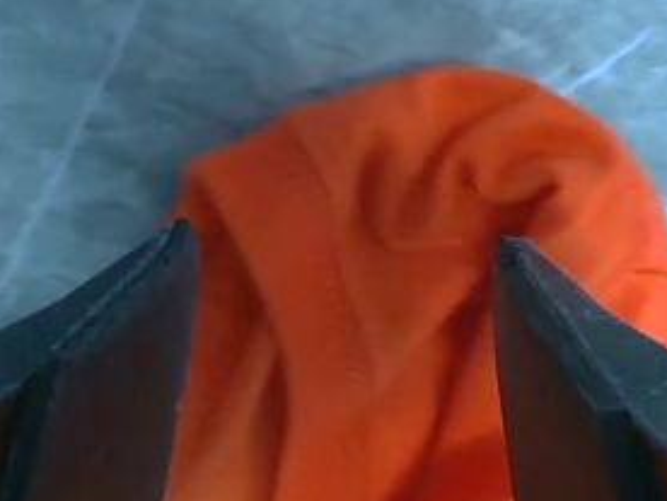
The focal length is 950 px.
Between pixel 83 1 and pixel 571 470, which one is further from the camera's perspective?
pixel 83 1

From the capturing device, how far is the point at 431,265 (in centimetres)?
19.5

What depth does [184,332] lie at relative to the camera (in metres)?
0.146

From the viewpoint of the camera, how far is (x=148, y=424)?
4.89 inches

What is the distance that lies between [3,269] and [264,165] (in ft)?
0.175

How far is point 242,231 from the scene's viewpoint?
183 mm

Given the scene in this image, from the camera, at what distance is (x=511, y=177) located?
0.192 meters

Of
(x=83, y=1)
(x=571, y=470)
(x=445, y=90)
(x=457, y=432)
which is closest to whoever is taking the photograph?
(x=571, y=470)

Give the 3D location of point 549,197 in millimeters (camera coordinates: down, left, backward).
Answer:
(-11, -45, -194)

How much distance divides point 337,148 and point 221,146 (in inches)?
0.92

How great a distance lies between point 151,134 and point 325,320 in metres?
0.051

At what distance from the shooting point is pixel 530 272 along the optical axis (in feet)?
0.411

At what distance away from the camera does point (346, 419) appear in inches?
7.97

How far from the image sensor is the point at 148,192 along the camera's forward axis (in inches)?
7.40

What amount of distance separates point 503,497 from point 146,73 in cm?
11.6

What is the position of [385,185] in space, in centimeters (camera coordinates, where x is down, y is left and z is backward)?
(-1.3, -1.1, -18.9)

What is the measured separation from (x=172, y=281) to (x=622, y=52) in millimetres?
129

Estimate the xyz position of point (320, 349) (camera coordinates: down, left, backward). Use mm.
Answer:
(20, 2, -195)

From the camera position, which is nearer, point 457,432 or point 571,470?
point 571,470

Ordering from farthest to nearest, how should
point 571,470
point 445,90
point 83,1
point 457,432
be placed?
1. point 457,432
2. point 445,90
3. point 83,1
4. point 571,470

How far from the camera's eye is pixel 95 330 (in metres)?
0.104

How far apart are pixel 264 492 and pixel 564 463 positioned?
0.404 feet

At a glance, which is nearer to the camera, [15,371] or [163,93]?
[15,371]
